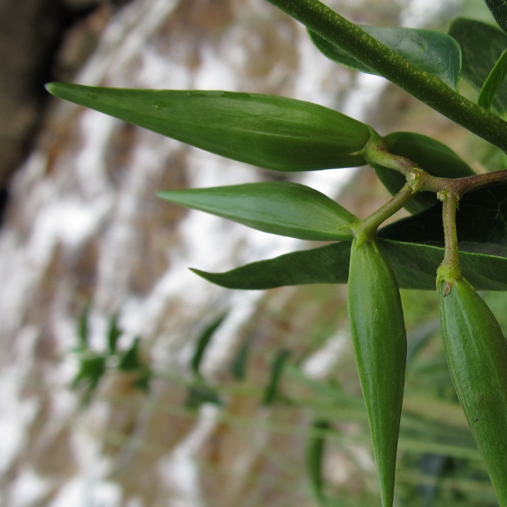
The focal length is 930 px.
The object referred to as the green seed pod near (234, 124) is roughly 5.6cm long.
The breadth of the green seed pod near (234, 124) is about 1.1cm.
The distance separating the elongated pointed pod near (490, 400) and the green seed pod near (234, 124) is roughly 6.5cm.
